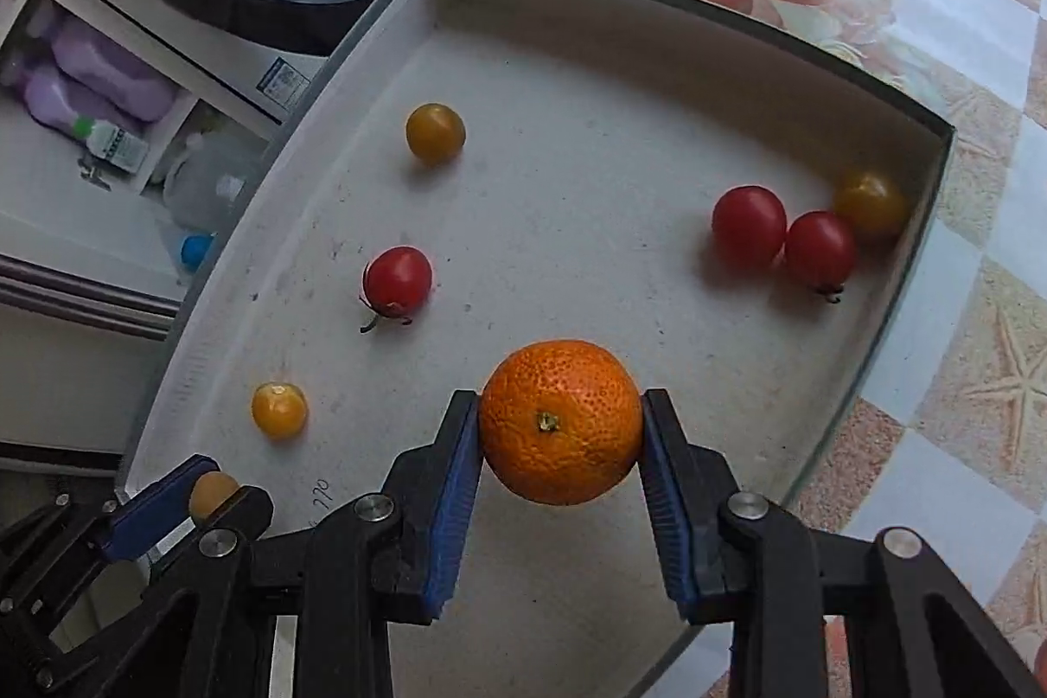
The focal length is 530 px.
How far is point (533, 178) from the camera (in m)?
0.18
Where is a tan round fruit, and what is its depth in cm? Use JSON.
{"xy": [213, 489], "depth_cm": 15.0}
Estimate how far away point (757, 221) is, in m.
0.14
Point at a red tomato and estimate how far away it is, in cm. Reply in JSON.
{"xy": [750, 219], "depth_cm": 13.9}
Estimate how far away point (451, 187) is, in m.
0.19
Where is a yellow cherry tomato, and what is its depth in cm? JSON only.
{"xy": [279, 406], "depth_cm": 16.8}
